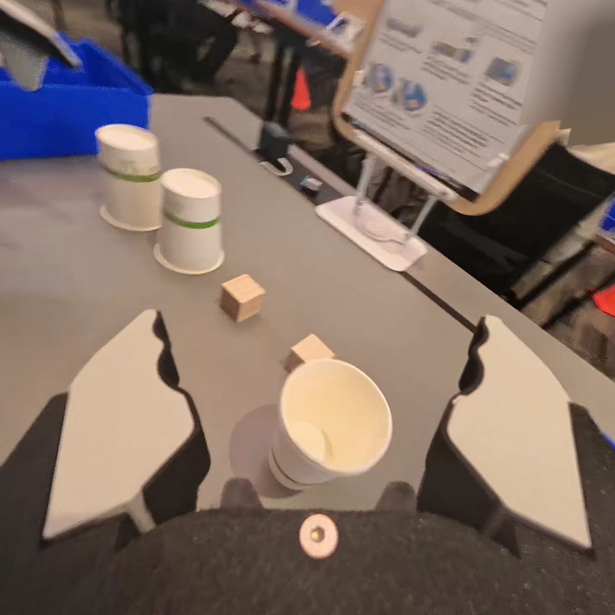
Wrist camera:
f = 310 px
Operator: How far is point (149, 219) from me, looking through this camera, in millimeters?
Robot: ~462mm
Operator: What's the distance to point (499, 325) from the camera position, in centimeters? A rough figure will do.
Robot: ~11cm
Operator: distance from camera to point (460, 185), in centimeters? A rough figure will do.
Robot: ~50cm
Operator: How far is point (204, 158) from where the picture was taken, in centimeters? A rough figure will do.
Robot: ~66cm
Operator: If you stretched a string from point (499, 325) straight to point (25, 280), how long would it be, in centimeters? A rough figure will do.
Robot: ~46cm
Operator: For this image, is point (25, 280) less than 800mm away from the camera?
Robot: yes
